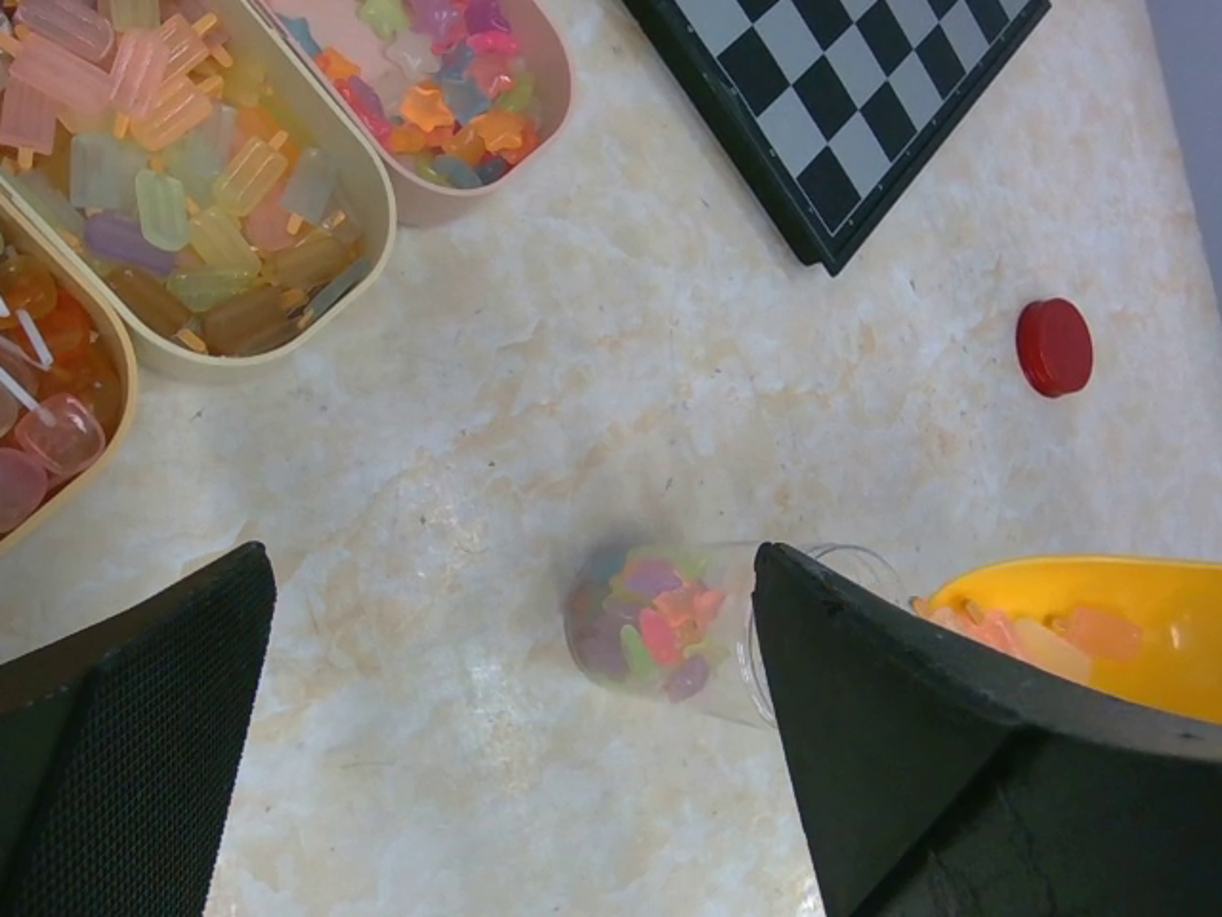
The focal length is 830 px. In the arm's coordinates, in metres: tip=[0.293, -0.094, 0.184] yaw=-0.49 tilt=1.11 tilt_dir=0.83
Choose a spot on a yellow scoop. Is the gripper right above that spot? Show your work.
Yellow scoop: at (1217, 669)
Where the gripper would land: (302, 587)
Gap right in the picture ≈ 0.236 m
Gap up in the picture ≈ -0.027 m
Picture right, in the arm's axes = (cos(yaw), sin(yaw)) = (cos(-0.49), sin(-0.49)) = (0.882, -0.471)
Picture up, in the arm's axes = (-sin(yaw), cos(yaw)) = (0.471, 0.882)
Move = gap right × picture right + gap up × picture up = 0.236 × (0.882, -0.471) + (-0.027) × (0.471, 0.882) = (0.195, -0.135) m
New position = tip + move = (0.293, -0.094) + (0.195, -0.135) = (0.488, -0.229) m
Distance to move = √(0.195² + (-0.135)²) = 0.237 m
Lined up (within 0.02 m)? 0.237 ≥ 0.02, so no
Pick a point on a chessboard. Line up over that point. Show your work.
Chessboard: at (835, 85)
Where the gripper would land: (302, 587)
Gap right in the picture ≈ 0.261 m
Gap up in the picture ≈ 0.265 m
Picture right, in the arm's axes = (cos(yaw), sin(yaw)) = (cos(-0.49), sin(-0.49)) = (0.882, -0.471)
Picture up, in the arm's axes = (-sin(yaw), cos(yaw)) = (0.471, 0.882)
Move = gap right × picture right + gap up × picture up = 0.261 × (0.882, -0.471) + 0.265 × (0.471, 0.882) = (0.355, 0.111) m
New position = tip + move = (0.293, -0.094) + (0.355, 0.111) = (0.648, 0.017) m
Distance to move = √(0.355² + 0.111²) = 0.372 m
Lined up before the move (within 0.02 m)? 0.372 ≥ 0.02, so no
